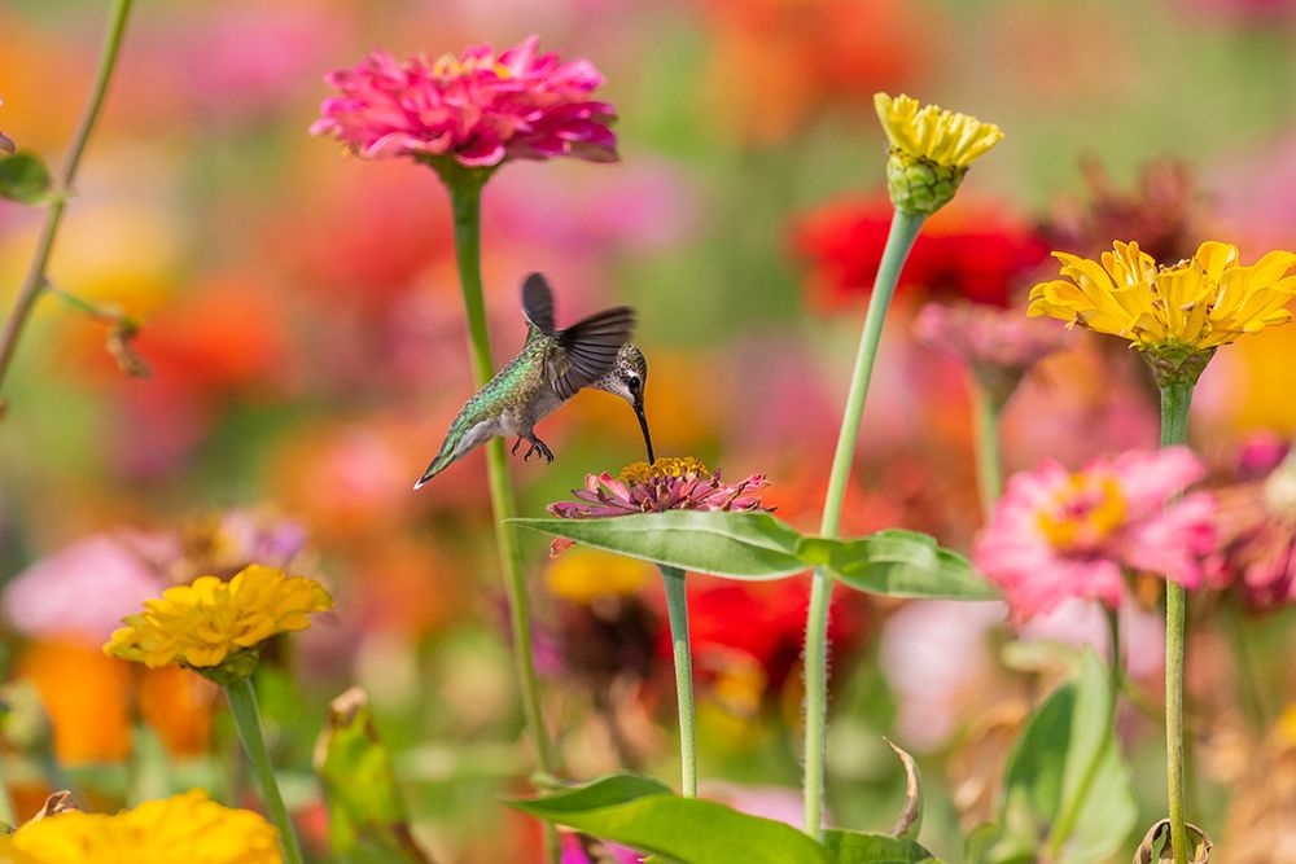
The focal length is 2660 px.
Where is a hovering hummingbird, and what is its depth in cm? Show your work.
Pixel: (548, 377)
Opposite edges: (414, 486), (634, 323)
Size in the image = sqrt((634 - 414)^2 + (486 - 323)^2) = 274 px
True size: about 7.0 cm
Distance from the camera = focal length * true size / size in the image = 2660 * 7.0 / 274 = 68.0 cm
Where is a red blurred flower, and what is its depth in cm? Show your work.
Pixel: (935, 258)
Opposite edges: (792, 248), (1046, 253)
Size in the image = sqrt((1046 - 792)^2 + (253 - 248)^2) = 254 px
True size: about 8.9 cm
Distance from the camera = focal length * true size / size in the image = 2660 * 8.9 / 254 = 93.2 cm
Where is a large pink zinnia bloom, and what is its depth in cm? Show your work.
Pixel: (472, 106)
Opposite edges: (322, 106), (612, 109)
Size in the image = sqrt((612 - 322)^2 + (109 - 106)^2) = 290 px
True size: about 8.0 cm
Distance from the camera = focal length * true size / size in the image = 2660 * 8.0 / 290 = 73.4 cm
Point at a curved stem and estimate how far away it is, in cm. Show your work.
Pixel: (835, 501)
Opposite edges: (809, 833), (897, 211)
Size in the image = sqrt((897 - 809)^2 + (833 - 211)^2) = 628 px
True size: about 15.1 cm
Distance from the camera = focal length * true size / size in the image = 2660 * 15.1 / 628 = 64.0 cm
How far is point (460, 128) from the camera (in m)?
0.724
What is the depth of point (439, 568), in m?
1.259
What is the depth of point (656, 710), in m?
0.965
